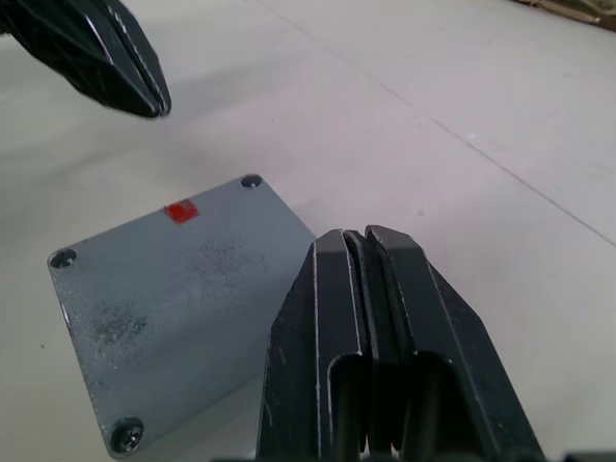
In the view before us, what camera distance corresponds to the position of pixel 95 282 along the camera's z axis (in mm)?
117

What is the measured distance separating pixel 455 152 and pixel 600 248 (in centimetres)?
9.3

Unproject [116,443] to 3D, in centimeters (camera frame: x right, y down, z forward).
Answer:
(-4.2, 4.6, 8.8)

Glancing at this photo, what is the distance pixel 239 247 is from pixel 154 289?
2.7 centimetres

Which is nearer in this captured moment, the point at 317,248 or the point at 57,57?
the point at 317,248

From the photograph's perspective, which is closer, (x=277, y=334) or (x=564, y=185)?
(x=277, y=334)

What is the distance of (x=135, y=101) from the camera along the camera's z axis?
132mm

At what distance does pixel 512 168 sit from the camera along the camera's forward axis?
235mm

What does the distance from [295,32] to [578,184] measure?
262 millimetres

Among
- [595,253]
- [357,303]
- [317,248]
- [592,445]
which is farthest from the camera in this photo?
[595,253]

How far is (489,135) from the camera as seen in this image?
259mm

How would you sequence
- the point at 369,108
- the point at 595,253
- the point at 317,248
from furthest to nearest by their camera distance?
the point at 369,108, the point at 595,253, the point at 317,248

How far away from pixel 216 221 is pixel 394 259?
7.5 cm

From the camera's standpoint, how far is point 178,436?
95mm

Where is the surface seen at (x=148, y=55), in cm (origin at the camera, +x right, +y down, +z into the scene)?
(-5.2, -5.7, 13.2)

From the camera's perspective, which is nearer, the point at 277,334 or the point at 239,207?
the point at 277,334

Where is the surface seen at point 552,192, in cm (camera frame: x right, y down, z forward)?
(13.5, -2.1, 22.1)

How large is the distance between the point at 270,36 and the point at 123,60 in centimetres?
25.7

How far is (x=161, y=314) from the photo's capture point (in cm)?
11.0

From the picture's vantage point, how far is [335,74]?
31.0cm

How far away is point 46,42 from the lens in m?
0.129

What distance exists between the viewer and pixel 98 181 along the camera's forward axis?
216 millimetres
